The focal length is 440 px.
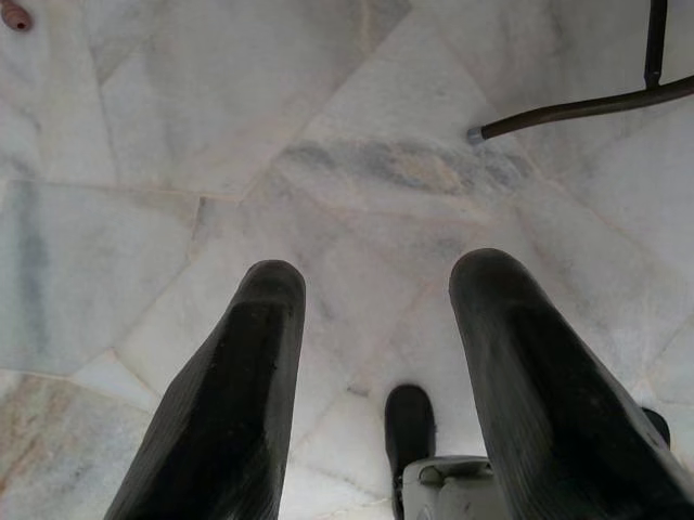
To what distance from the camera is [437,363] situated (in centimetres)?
64.9

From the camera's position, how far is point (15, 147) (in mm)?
750

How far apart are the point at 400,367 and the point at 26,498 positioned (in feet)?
1.967

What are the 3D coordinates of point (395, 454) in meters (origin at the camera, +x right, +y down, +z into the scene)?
(0.060, 0.264, 0.604)

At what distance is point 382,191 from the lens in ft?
2.263

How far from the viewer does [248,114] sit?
2.370 feet

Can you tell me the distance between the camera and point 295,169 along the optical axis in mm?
703

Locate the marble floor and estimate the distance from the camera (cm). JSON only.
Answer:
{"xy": [164, 142], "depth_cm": 72.7}

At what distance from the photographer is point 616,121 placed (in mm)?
687

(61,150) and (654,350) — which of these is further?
(61,150)

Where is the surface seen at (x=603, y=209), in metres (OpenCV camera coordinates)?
(0.385, -0.080, 0.671)

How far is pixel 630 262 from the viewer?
66.1 centimetres

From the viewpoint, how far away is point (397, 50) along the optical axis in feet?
2.359

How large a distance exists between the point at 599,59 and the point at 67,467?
1.048 metres

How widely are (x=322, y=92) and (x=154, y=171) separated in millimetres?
305

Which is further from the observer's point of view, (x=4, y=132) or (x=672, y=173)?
(x=4, y=132)

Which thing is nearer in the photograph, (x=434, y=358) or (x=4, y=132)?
(x=434, y=358)

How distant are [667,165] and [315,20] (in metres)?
0.610
